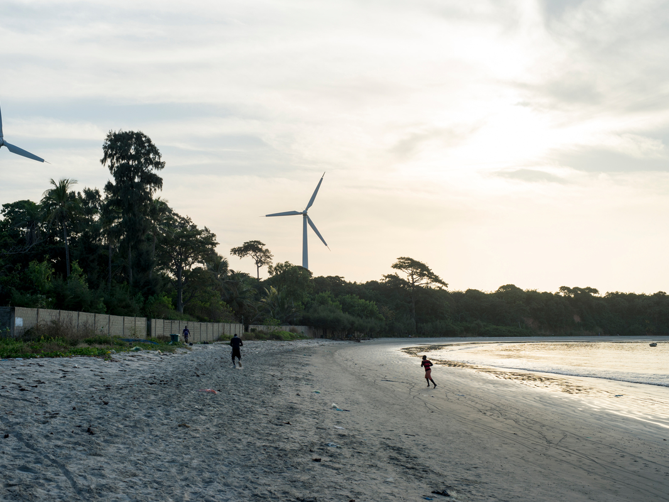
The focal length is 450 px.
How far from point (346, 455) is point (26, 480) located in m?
5.15

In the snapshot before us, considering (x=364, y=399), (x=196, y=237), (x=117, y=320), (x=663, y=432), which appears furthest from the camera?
(x=196, y=237)

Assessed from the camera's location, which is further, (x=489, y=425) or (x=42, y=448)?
(x=489, y=425)

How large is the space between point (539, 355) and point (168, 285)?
46712 mm

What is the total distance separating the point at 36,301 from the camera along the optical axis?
30.2m

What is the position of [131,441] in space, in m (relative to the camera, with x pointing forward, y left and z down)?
(7.82, 3.55, 3.33)

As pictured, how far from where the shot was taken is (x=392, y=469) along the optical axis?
311 inches

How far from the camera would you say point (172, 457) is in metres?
7.30

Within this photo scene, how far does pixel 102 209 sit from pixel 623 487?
57203 mm

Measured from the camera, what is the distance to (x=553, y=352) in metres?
59.5

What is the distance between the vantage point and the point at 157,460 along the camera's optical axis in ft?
23.3

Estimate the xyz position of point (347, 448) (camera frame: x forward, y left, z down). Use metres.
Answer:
(9.05, -0.25, 3.96)

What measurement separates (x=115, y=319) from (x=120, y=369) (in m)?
16.9

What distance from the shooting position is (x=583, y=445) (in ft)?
34.2

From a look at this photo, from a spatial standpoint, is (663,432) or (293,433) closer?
(293,433)

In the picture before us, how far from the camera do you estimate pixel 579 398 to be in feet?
58.6

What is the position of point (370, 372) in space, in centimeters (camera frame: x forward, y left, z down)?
(2722, -219, 732)

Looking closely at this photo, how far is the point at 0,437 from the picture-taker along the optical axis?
6.88 m

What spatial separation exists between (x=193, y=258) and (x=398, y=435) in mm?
52318

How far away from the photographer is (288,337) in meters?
69.7

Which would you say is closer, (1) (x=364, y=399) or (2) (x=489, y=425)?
(2) (x=489, y=425)

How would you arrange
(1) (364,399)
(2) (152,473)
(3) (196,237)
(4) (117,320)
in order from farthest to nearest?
(3) (196,237)
(4) (117,320)
(1) (364,399)
(2) (152,473)

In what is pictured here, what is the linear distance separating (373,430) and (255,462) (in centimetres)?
413
